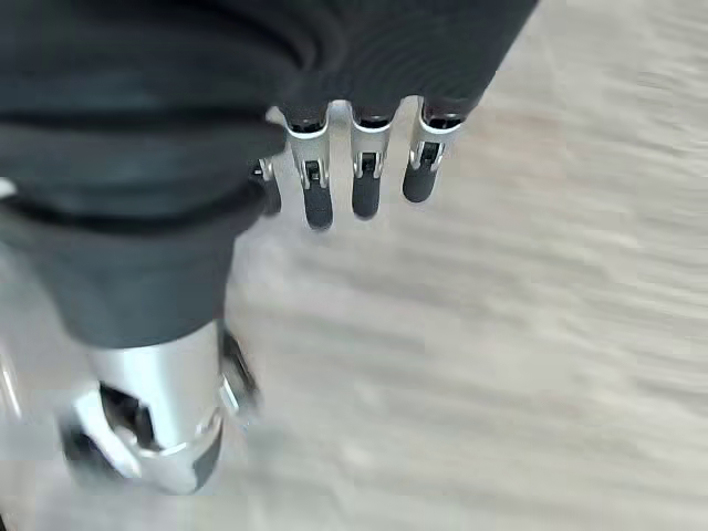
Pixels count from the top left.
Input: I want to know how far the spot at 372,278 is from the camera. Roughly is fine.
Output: 0.70 m
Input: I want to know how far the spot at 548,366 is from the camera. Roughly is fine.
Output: 0.67 m
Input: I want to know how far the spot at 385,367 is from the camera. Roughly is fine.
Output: 0.63 m
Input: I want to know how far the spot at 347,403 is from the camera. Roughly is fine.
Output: 0.60 m
